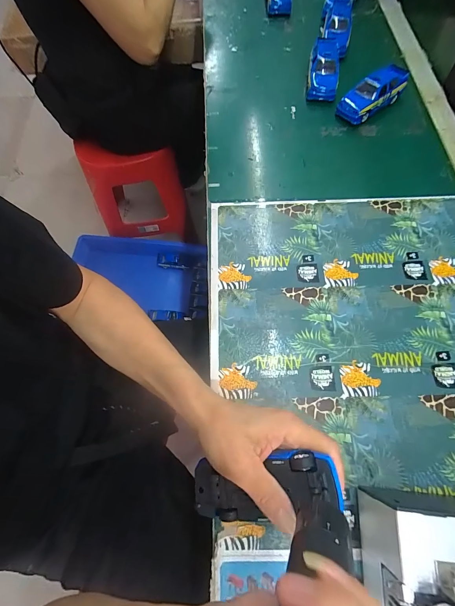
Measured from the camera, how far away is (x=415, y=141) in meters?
0.478

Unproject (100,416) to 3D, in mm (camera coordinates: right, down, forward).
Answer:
(-198, 177, 440)

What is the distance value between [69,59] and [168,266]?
61.7 centimetres

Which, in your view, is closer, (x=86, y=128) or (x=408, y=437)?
(x=408, y=437)

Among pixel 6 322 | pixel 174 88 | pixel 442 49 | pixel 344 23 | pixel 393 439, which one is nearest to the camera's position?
pixel 6 322

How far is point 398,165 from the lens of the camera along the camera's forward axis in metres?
0.452

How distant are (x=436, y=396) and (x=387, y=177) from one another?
12.81 inches

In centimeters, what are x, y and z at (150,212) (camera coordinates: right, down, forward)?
(-36.6, -43.4, 134.5)

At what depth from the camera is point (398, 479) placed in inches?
11.68

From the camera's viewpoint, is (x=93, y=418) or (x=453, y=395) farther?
(x=93, y=418)

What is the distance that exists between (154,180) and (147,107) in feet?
0.822

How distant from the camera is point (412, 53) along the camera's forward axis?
1.982ft

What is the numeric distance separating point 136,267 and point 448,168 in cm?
95.4

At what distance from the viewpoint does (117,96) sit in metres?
0.675

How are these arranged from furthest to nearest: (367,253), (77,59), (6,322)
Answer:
(77,59)
(367,253)
(6,322)

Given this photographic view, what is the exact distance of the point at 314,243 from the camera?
409 millimetres

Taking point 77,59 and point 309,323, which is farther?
point 77,59

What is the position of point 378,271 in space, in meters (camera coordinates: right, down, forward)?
(0.208, -0.044, 0.388)

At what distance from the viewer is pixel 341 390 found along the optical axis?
1.091 ft

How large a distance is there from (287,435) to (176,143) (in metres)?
0.802

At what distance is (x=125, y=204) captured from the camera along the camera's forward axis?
4.493 ft

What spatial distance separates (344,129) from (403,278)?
293 millimetres

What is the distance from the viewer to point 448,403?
1.064 feet
